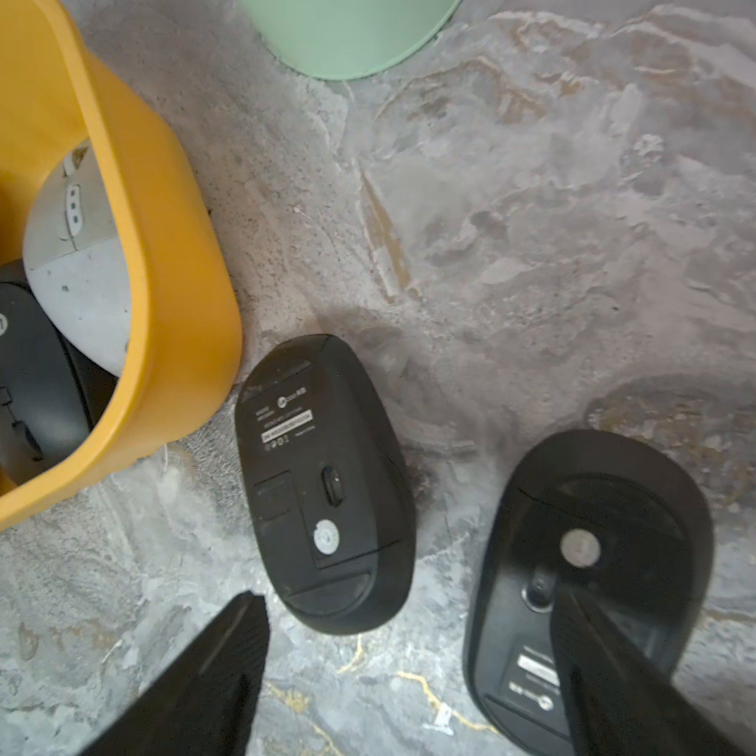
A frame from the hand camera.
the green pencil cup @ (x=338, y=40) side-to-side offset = left 0.030 metres
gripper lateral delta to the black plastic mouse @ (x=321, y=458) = left 0.031 metres
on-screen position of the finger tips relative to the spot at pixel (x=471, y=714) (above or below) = above
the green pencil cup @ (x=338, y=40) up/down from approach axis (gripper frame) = up 0.122 metres
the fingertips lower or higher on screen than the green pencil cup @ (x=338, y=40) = lower
